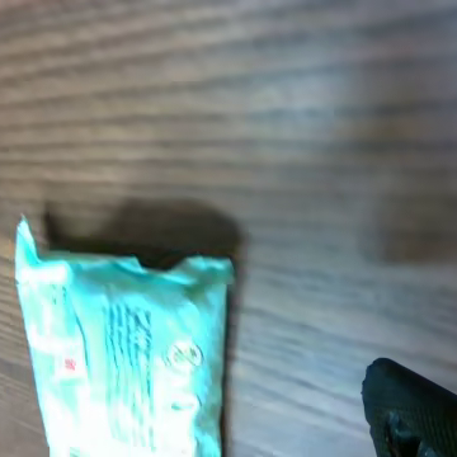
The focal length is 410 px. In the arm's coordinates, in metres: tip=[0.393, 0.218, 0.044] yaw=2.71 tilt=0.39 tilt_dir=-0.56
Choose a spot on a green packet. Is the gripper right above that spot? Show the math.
Green packet: pixel (125, 321)
Going straight down, the gripper lands at: (211, 302)
Offset right in the image ≈ -0.025 m
Offset up in the image ≈ -0.009 m
Image right, in the arm's axes = (cos(yaw), sin(yaw)) = (cos(2.71), sin(2.71)) = (-0.908, 0.418)
Image up, in the arm's axes = (-sin(yaw), cos(yaw)) = (-0.418, -0.908)
Move = offset right × image right + offset up × image up = -0.025 × (-0.908, 0.418) + (-0.009) × (-0.418, -0.908) = (0.026, -0.002) m
Goal = tip + move = (0.393, 0.218) + (0.026, -0.002) = (0.419, 0.216) m
Distance to move = √(0.026² + (-0.002)²) = 0.026 m
Lined up (within 0.02 m)? 0.026 ≥ 0.02, so no
